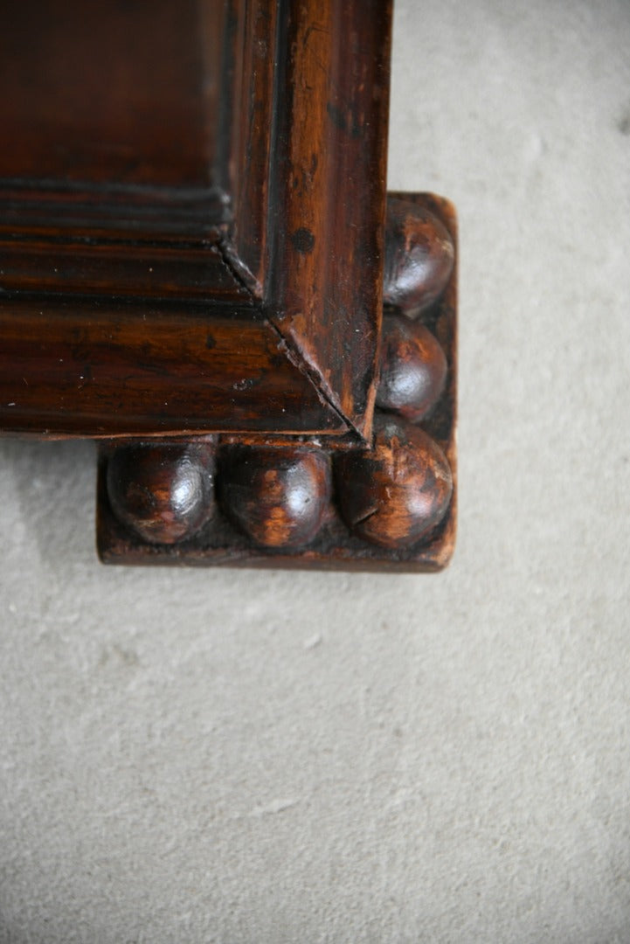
How wide is the carved round bead at x=394, y=485 from the gripper's point of view, in cm? Just the number.
2.6
What's the range from the camera to the carved round bead at x=394, y=485, in cm? Just the number.
34.1
